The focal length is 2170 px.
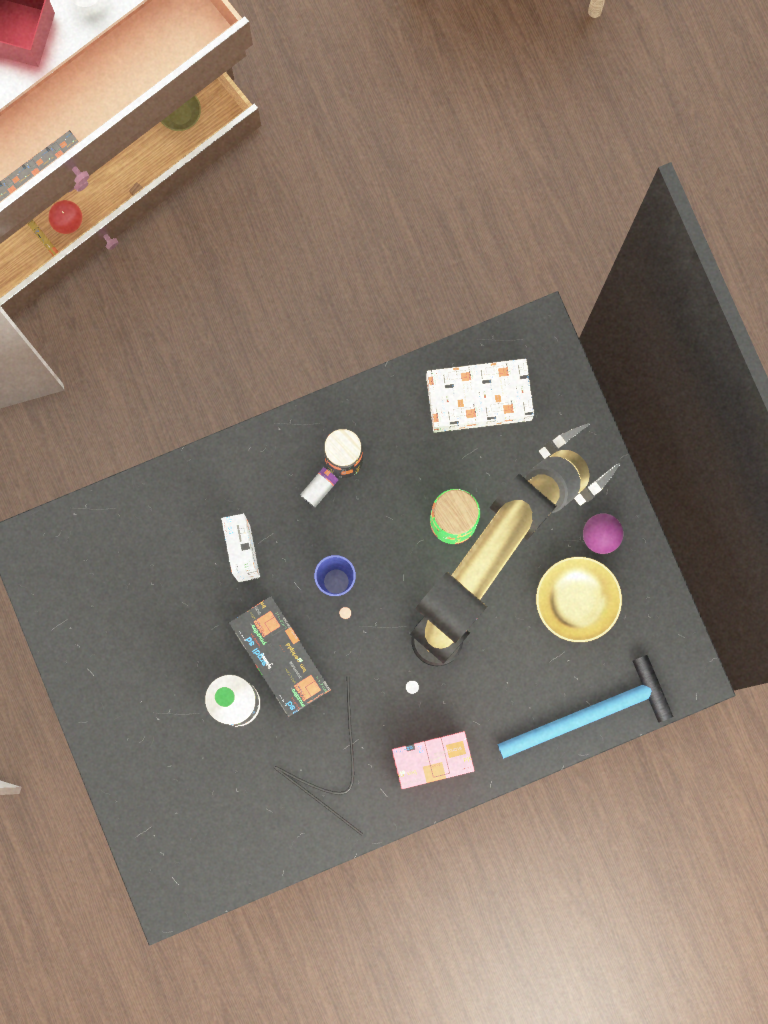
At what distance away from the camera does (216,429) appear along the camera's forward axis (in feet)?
14.321

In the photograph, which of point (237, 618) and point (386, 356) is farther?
point (386, 356)

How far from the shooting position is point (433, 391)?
359.0cm

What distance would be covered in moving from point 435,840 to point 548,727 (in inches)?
30.95

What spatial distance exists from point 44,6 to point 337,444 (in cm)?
90.9

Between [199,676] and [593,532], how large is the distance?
2.267 ft

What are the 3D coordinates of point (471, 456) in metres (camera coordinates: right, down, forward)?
(0.146, -0.093, 3.636)

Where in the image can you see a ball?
(603, 533)

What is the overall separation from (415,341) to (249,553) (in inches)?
41.94

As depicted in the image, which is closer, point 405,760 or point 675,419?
point 405,760

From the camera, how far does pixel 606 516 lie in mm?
3571

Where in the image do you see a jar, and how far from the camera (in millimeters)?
[454, 516], 3487 millimeters

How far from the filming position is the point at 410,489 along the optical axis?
3.629 m

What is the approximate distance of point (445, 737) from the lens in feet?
11.470

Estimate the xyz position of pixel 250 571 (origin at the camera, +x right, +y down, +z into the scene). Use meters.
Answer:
(-0.214, 0.095, 3.478)

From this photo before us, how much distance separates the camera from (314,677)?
11.620 feet

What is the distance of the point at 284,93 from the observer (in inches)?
175.13

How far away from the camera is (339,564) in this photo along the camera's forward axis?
11.682 feet

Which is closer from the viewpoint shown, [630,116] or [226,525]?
[226,525]
